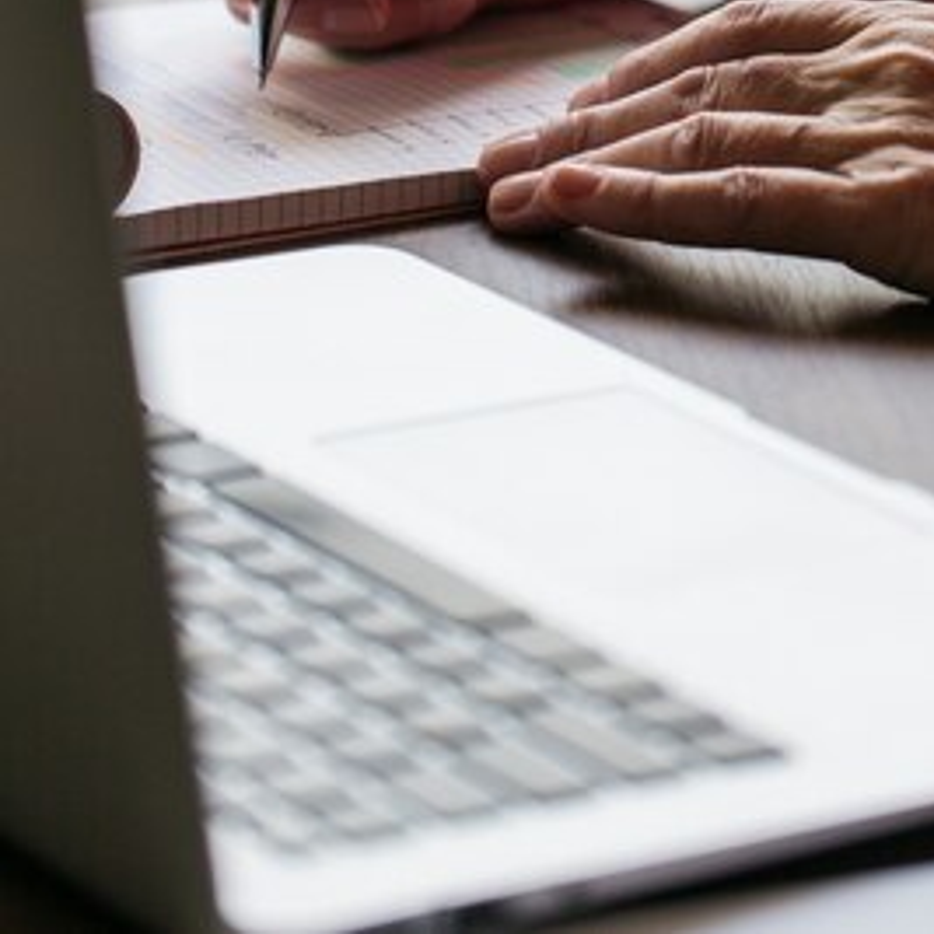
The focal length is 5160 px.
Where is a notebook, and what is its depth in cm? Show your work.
Position in the image: (327, 117)
Endpoints: (138, 152), (669, 19)
Size in the image = sqrt((669 - 138)^2 + (152 - 19)^2) = 547 px
Physical size ≈ 11.7 cm
Depth = focal length * physical size / size in the image = 5160 * 11.7 / 547 = 110.4 cm
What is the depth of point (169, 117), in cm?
109.9
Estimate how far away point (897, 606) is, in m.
0.86
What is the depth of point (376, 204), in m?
1.05
